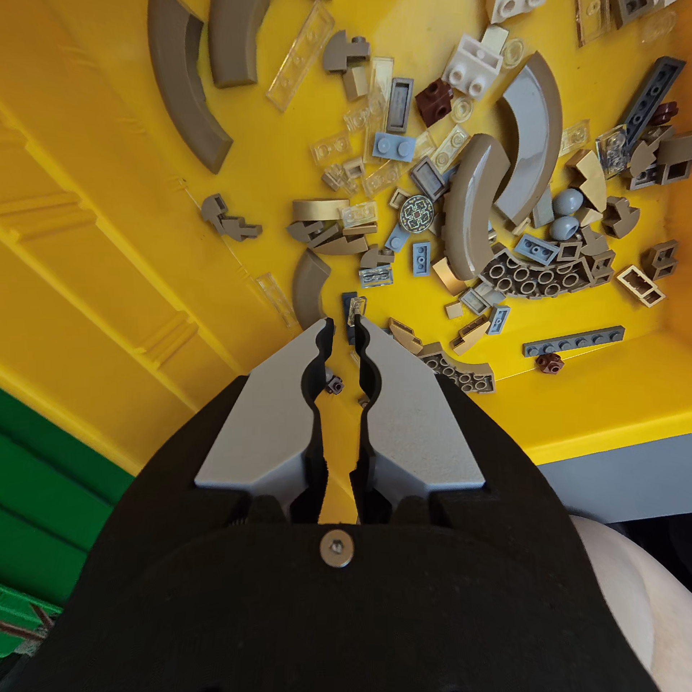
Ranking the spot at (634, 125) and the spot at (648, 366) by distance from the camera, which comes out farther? the spot at (648, 366)
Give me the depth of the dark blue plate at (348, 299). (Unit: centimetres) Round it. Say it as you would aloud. fifteen centimetres
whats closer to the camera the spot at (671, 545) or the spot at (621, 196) the spot at (621, 196)
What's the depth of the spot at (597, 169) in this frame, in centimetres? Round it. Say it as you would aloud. eleven centimetres
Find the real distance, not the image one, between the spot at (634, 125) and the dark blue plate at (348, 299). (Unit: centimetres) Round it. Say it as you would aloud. thirteen centimetres
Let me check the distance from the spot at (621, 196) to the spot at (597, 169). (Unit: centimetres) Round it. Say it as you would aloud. two centimetres
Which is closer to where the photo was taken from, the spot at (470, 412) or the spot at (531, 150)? the spot at (470, 412)
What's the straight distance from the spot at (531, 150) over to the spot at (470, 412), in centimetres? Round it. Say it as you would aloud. ten centimetres
